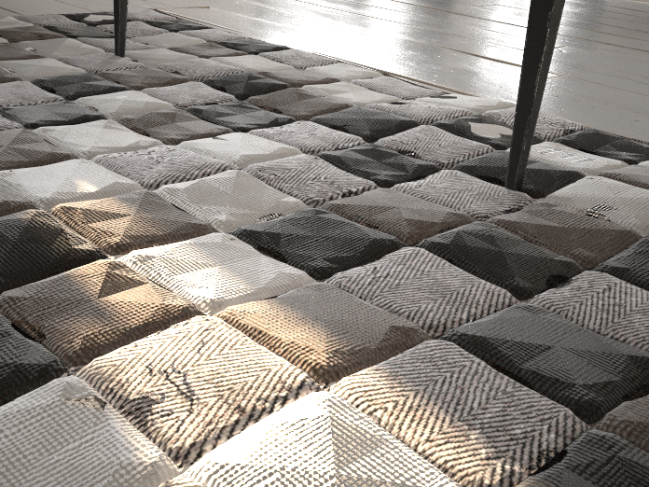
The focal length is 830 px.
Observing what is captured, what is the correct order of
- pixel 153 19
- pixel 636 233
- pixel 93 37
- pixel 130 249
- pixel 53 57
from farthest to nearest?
1. pixel 153 19
2. pixel 93 37
3. pixel 53 57
4. pixel 636 233
5. pixel 130 249

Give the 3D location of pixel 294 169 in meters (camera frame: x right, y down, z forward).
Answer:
(-0.03, -0.07, 0.80)

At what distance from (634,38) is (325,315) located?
176cm

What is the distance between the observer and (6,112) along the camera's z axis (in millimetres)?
916

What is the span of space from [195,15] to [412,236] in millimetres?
1214

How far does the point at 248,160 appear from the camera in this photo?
810 mm

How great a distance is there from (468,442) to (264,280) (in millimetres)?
206

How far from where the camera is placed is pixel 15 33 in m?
1.30

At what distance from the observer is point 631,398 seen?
1.63 ft

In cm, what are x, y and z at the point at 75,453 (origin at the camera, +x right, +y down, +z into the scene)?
(-12, 10, 40)

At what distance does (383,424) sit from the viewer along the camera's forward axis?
443mm

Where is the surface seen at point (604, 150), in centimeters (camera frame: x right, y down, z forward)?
(33, -11, 98)

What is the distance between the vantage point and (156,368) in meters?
0.46

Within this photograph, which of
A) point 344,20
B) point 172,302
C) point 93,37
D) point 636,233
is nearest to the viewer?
point 172,302

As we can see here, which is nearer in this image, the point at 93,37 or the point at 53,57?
the point at 53,57

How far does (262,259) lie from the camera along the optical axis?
62cm

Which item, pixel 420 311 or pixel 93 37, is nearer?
pixel 420 311

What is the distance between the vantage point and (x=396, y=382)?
0.47 metres

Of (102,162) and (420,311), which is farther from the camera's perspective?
(102,162)

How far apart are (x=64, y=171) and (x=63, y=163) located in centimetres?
3

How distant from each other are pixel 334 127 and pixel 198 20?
837 mm

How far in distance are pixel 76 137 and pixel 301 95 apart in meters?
0.34

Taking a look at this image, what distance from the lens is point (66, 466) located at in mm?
394
